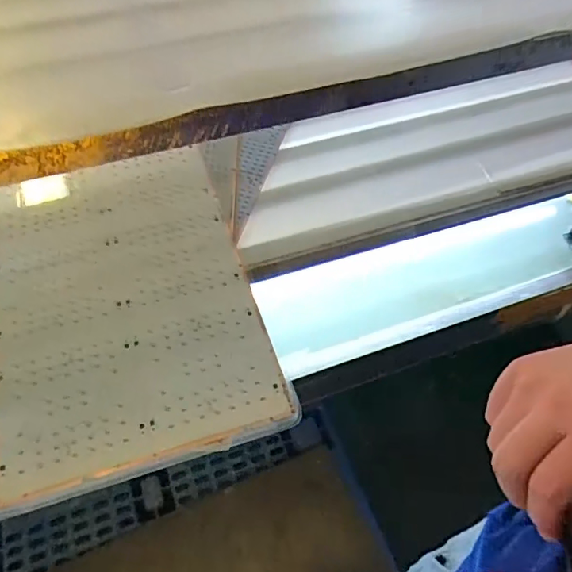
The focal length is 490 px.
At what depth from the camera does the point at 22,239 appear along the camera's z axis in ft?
1.639

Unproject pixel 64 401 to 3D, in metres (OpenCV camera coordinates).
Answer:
(-0.188, 0.097, 0.416)

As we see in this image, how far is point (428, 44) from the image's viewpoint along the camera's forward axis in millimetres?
380

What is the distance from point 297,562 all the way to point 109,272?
0.953 m

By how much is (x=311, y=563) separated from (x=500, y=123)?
1.017 meters

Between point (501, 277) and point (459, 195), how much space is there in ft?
2.463

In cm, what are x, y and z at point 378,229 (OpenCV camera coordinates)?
(10.3, -6.4, 56.1)

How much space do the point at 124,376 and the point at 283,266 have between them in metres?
0.196

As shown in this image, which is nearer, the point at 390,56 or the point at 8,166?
the point at 8,166

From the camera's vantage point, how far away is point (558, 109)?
0.690 meters

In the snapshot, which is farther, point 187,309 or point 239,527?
point 239,527

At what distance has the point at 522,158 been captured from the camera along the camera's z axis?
25.32 inches

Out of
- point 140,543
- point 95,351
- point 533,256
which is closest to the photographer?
point 95,351

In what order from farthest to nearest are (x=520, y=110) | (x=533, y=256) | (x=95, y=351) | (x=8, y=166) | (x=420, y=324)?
(x=533, y=256), (x=420, y=324), (x=520, y=110), (x=95, y=351), (x=8, y=166)

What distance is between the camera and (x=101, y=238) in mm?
507

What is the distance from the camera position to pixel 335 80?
0.364 meters

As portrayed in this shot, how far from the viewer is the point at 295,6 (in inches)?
17.75

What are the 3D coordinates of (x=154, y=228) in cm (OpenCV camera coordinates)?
(-14.1, -6.1, 51.9)

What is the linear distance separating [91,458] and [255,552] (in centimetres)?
87.5

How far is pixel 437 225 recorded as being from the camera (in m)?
0.595

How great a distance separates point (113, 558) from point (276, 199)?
92.3 centimetres

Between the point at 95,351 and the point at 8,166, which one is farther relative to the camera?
the point at 95,351

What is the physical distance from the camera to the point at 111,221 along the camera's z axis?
52.1 centimetres
